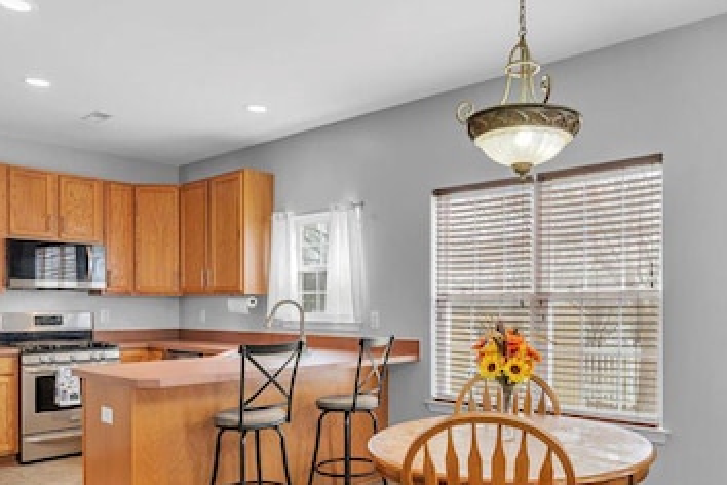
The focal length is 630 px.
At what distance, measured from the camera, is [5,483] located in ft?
14.4

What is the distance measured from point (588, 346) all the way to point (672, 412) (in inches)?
22.2

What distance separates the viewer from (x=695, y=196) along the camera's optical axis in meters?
3.04

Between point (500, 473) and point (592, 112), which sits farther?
point (592, 112)

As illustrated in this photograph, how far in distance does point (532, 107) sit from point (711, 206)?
154 centimetres

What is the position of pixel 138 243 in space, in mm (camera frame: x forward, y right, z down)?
(6089, -2046, 37)

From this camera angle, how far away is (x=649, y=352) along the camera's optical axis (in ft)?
10.4

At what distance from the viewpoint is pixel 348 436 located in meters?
3.52

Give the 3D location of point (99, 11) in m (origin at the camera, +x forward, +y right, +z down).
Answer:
(3.28, -1.24, -1.08)

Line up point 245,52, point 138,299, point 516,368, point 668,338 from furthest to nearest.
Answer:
point 138,299 → point 245,52 → point 668,338 → point 516,368

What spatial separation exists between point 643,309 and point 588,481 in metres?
1.76

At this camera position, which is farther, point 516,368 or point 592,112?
point 592,112

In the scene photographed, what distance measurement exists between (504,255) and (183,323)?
12.7 feet

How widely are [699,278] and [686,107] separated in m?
0.85

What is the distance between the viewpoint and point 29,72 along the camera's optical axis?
163 inches

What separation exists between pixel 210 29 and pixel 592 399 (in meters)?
2.81

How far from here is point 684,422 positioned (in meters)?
2.97

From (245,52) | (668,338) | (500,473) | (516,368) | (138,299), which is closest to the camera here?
(500,473)

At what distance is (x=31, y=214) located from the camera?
552 cm

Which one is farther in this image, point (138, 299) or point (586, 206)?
point (138, 299)

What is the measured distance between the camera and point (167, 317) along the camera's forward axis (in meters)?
6.54

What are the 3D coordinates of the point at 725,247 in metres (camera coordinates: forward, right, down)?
(2.92, 1.74, 0.03)

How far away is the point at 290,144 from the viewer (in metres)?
5.43
